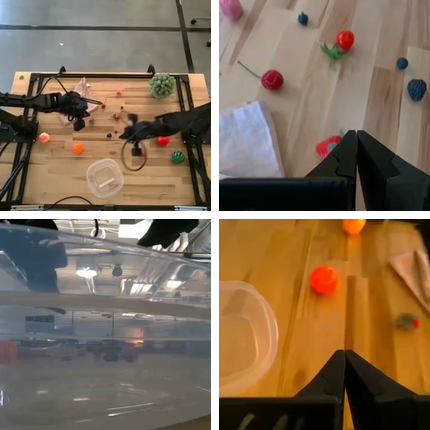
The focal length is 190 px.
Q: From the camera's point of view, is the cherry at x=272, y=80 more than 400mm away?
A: no
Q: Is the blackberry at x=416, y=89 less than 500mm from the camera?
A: yes
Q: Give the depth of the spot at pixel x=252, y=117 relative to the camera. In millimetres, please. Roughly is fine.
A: approx. 216mm
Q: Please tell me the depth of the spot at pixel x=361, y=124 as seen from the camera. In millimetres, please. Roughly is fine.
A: approx. 227mm
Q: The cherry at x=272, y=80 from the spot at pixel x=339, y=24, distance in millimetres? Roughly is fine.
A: approx. 136mm
